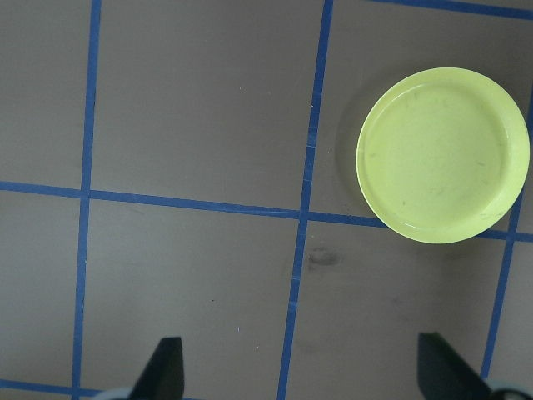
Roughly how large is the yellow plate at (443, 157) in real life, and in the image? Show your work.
Physical size: about 18.5 cm
Edge pixels: (379, 218), (505, 92)
Apparent size = sqrt((505 - 379)^2 + (218 - 92)^2) = 178 px
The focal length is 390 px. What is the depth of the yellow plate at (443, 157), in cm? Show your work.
Depth = focal length * physical size / apparent size = 390 * 18.5 / 178 = 40.5 cm
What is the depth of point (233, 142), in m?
0.421
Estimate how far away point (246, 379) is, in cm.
45.6
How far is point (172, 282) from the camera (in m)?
0.440
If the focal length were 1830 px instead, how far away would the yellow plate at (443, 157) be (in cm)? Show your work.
Depth = focal length * physical size / apparent size = 1830 * 18.5 / 178 = 190.2 cm
